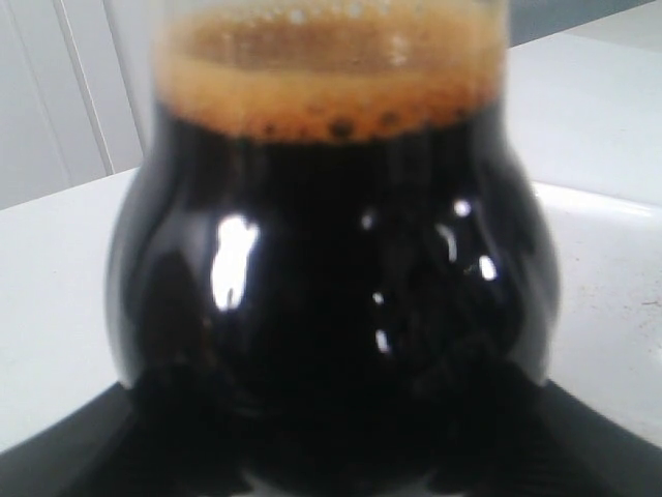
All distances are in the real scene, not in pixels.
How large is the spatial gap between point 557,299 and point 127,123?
384mm

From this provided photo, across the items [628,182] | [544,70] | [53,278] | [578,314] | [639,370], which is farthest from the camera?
[544,70]

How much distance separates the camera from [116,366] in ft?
0.838

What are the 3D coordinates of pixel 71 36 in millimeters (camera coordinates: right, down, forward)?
(-208, -152, 415)

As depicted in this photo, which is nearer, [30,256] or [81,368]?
[81,368]

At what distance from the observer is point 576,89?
565 mm

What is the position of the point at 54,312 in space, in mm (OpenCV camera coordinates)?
(-160, 51, 300)

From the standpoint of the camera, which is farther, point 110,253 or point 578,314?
point 110,253

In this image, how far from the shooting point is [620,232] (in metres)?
0.341

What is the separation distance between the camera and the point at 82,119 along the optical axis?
45.1 cm

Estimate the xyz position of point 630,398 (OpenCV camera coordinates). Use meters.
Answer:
(0.138, 0.079, 0.236)

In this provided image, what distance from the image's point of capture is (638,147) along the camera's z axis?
0.446 meters

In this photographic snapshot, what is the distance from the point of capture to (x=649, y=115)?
0.500 meters

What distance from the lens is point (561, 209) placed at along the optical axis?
0.365 m

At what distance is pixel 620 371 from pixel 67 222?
366 mm

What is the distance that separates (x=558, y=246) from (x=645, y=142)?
0.651 feet

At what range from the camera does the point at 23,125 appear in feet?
1.418

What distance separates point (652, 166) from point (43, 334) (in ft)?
1.489

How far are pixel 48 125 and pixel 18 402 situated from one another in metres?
0.274

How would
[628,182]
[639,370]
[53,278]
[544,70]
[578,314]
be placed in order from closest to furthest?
[639,370] → [578,314] → [53,278] → [628,182] → [544,70]

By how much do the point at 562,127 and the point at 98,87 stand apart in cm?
42.3

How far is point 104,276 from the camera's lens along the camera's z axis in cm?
32.5

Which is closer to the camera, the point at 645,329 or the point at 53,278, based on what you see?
the point at 645,329
